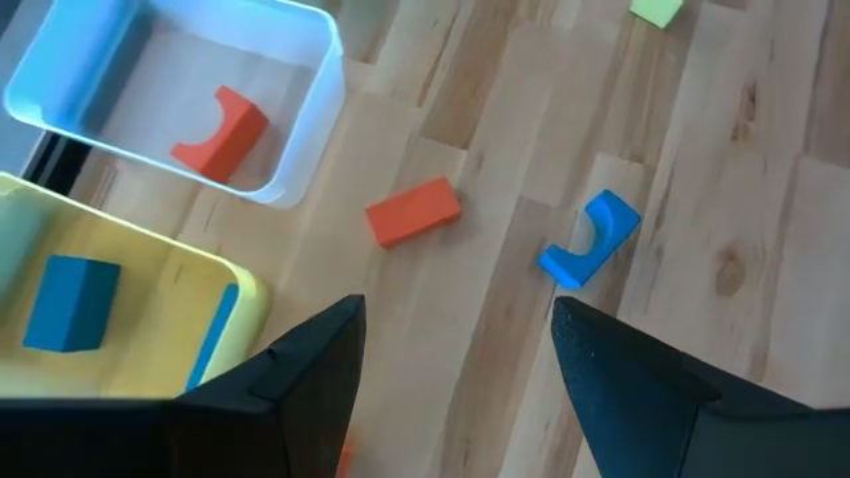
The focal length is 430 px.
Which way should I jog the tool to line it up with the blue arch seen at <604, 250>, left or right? Confirmed: right.
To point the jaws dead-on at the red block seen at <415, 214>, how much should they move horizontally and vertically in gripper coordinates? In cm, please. To center the red block seen at <415, 214> on the tool axis, the gripper moves 2.0 cm left and 2.6 cm down.
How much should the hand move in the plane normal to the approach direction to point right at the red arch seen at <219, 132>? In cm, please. To center the red arch seen at <219, 132> on the tool axis, the gripper moves 15.2 cm left and 2.7 cm up.
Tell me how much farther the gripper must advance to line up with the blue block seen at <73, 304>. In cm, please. Roughly 14.7 cm ahead of the tips.
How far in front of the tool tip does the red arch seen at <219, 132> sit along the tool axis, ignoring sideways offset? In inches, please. 7.9 in ahead.
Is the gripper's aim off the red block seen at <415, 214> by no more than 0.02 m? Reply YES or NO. NO
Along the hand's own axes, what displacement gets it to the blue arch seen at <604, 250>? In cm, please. The hand-frame displacement from the fingertips to the blue arch seen at <604, 250> is 9.9 cm right, 4.0 cm down and 15.3 cm forward.
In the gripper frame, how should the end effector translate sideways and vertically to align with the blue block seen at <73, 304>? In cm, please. The gripper should go 24.0 cm left and 7.6 cm down.
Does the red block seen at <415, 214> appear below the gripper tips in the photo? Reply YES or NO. NO.
